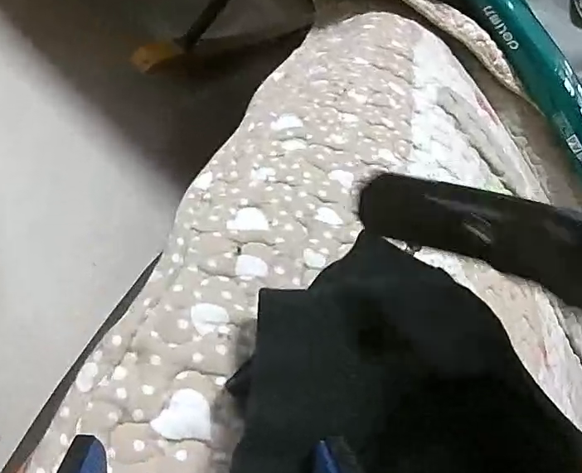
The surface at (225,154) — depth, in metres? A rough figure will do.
Roughly 0.26 m.

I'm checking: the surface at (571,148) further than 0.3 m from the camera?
Yes

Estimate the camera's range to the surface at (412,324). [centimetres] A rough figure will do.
17 cm from the camera.

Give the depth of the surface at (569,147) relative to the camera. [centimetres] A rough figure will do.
It's roughly 58 cm from the lens.

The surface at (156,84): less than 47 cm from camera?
No

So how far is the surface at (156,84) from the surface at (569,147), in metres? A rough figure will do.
Estimated: 0.56 m.

